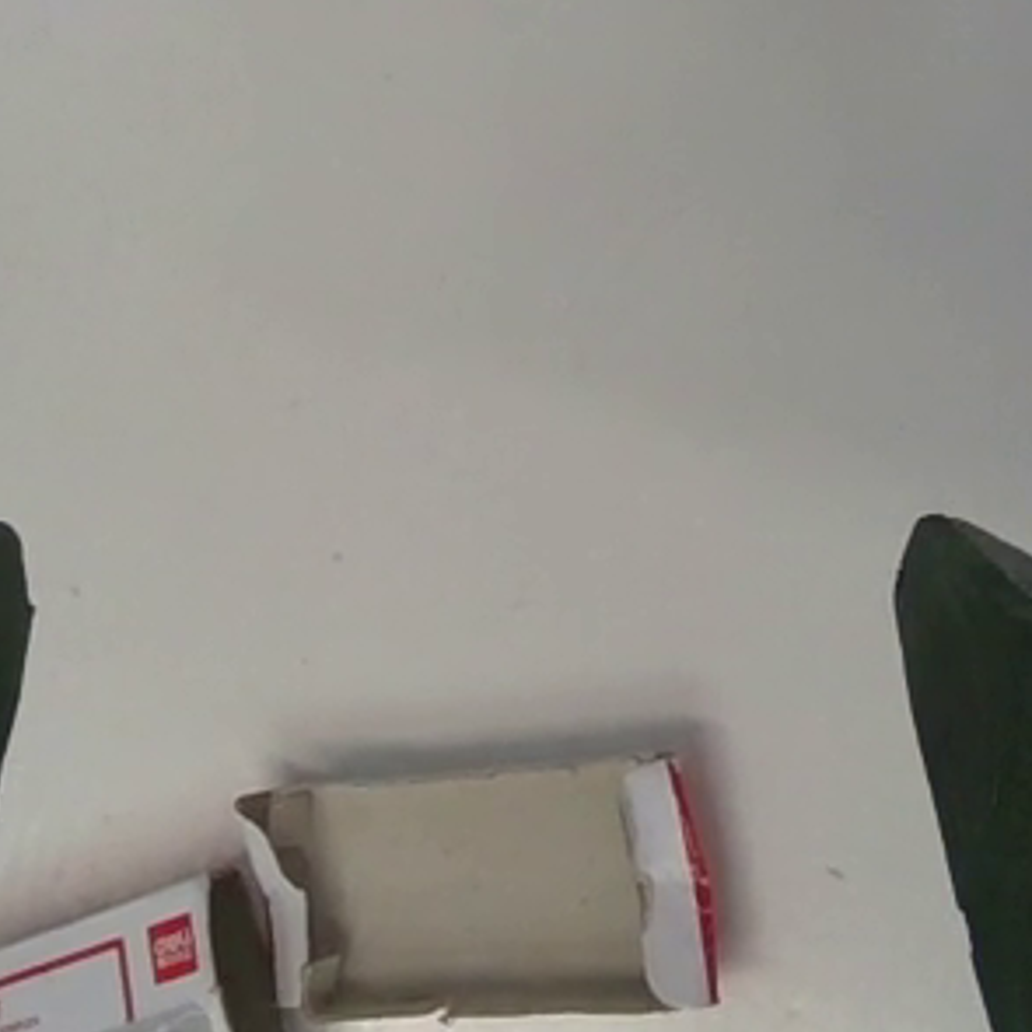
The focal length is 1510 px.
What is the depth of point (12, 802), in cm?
29.1
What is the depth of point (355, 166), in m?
0.276
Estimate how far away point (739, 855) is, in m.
0.235
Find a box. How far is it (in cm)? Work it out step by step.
Location: (481, 897)
Edge pixels: (469, 777), (490, 1011)
Size in the image = sqrt((490 - 469)^2 + (1011 - 777)^2) = 235 px
Actual size ≈ 3.8 cm
Depth = focal length * actual size / size in the image = 1510 * 3.8 / 235 = 24.4 cm
